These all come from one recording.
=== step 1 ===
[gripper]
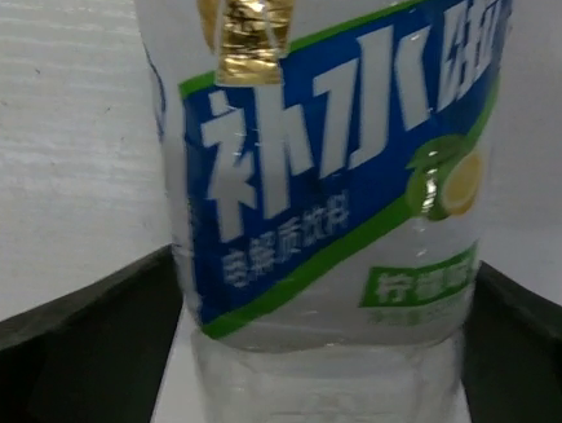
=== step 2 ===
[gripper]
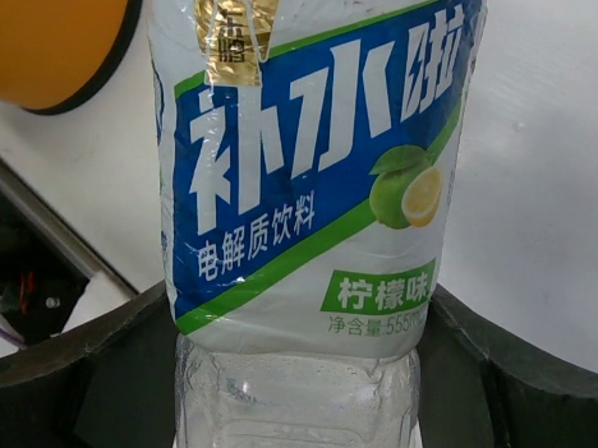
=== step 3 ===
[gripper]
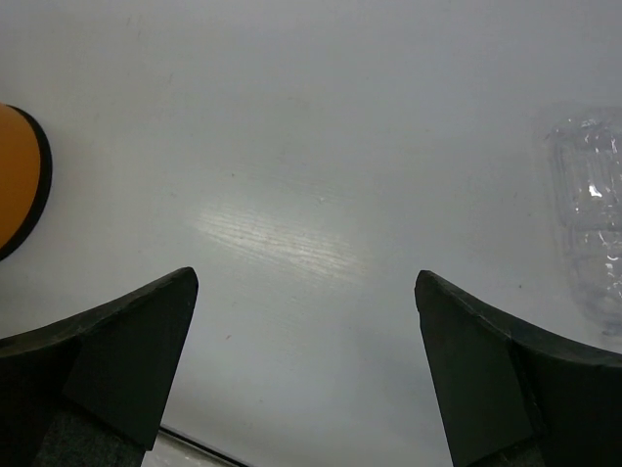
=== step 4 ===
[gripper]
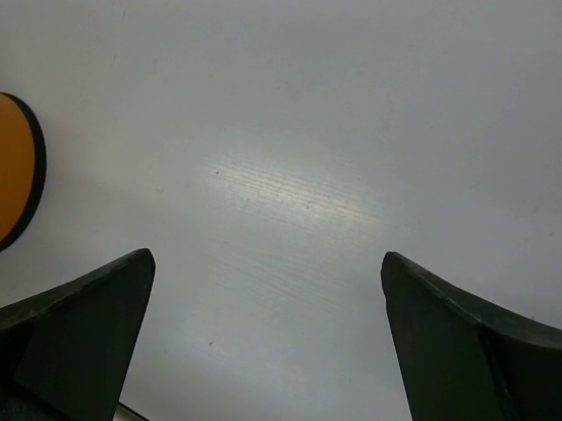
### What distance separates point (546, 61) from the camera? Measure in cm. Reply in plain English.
It's about 32.7 centimetres away.

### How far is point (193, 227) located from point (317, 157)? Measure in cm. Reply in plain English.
They're about 15.1 centimetres apart.

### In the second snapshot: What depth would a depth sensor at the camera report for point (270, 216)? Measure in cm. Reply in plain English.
About 8.6 centimetres from the camera.

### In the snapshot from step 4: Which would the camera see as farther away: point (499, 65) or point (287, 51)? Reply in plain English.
That's point (287, 51).

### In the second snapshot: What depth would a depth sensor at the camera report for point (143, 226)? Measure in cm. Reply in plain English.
Approximately 45.5 centimetres.

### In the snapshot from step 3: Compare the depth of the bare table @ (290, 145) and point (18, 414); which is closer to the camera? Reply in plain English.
Pretty sure it's point (18, 414).

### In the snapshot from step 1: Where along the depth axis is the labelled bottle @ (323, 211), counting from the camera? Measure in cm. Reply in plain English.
About 8.4 centimetres from the camera.

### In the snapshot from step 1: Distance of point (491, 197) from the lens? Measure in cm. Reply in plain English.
14.8 centimetres, roughly.

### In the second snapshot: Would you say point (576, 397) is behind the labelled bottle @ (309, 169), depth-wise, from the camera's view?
Nope.

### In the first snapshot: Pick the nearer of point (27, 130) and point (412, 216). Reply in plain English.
Point (412, 216) is the nearer one.

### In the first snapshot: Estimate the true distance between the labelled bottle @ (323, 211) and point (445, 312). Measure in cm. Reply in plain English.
Around 3.7 centimetres, point to point.

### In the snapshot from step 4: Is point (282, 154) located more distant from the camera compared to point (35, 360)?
Yep.

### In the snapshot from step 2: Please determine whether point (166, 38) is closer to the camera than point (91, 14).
Yep.

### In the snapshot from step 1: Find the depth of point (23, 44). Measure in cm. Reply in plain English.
Close to 13.0 centimetres.

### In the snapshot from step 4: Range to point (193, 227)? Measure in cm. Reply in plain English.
It's 42.9 centimetres away.

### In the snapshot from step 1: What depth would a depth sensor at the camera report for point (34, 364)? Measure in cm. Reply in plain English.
The depth is 8.3 centimetres.

